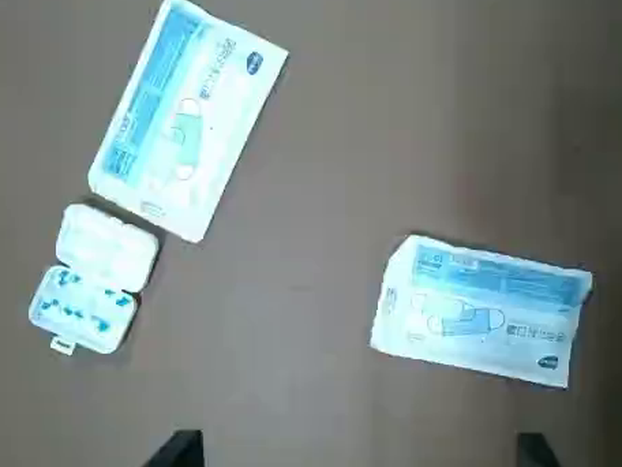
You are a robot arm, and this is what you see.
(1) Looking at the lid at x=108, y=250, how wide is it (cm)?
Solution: 7.8 cm
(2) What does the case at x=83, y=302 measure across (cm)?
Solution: 10.9 cm
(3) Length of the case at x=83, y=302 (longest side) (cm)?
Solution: 17.6 cm
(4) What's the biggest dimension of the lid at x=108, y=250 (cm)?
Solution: 11.4 cm
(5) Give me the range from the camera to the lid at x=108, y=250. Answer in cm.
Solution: 61.5 cm
